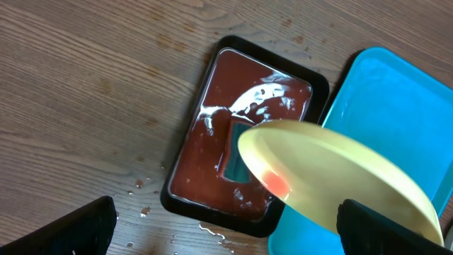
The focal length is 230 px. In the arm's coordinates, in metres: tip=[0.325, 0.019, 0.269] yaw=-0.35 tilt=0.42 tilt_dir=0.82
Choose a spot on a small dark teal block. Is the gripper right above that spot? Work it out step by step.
Small dark teal block: at (231, 153)
Going straight down, the gripper lands at: (197, 136)
Offset right in the picture ≈ 0.052 m
Offset up in the picture ≈ -0.025 m
Picture right, in the arm's axes = (cos(yaw), sin(yaw)) = (cos(-0.35), sin(-0.35)) = (0.939, -0.343)
Picture up, in the arm's axes = (-sin(yaw), cos(yaw)) = (0.343, 0.939)
Move = offset right × picture right + offset up × picture up = 0.052 × (0.939, -0.343) + (-0.025) × (0.343, 0.939) = (0.040, -0.041) m
New position = tip + move = (0.325, 0.019) + (0.040, -0.041) = (0.365, -0.022) m
Length of the move = √(0.040² + (-0.041)²) = 0.057 m
Lined up (within 0.02 m)? 0.057 ≥ 0.02, so no
